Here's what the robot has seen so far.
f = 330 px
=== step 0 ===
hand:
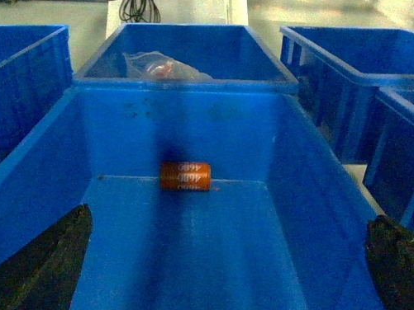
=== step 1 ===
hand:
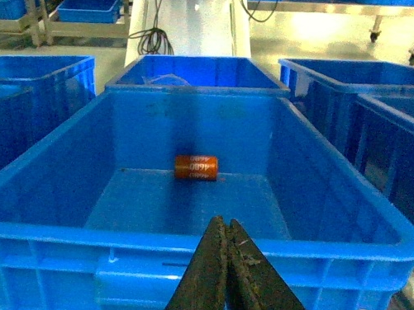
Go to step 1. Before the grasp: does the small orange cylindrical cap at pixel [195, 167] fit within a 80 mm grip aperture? yes
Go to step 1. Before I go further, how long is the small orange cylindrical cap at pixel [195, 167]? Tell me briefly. It measures roughly 78 mm.
